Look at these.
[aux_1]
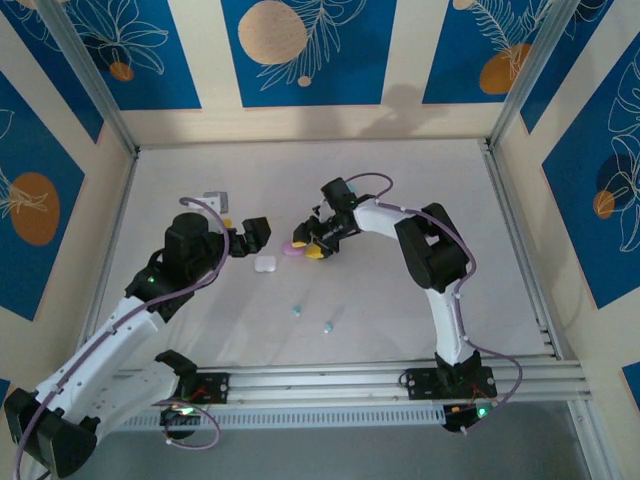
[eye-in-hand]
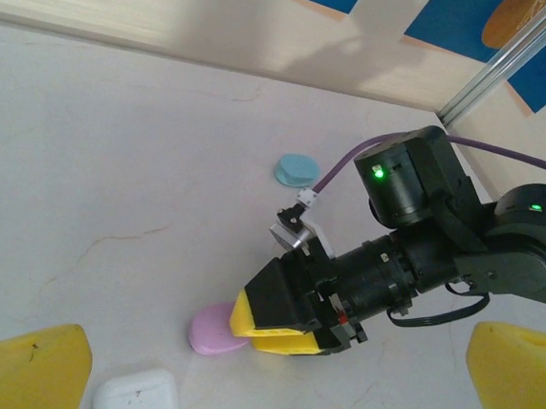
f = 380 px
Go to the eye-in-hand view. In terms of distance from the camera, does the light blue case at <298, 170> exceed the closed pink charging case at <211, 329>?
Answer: yes
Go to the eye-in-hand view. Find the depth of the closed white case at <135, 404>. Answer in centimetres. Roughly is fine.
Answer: approximately 27 centimetres
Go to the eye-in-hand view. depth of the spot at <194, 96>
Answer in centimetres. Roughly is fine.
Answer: approximately 52 centimetres
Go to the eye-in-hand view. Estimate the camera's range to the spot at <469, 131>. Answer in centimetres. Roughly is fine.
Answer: approximately 85 centimetres
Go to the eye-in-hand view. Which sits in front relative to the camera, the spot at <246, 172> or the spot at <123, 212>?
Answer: the spot at <123, 212>
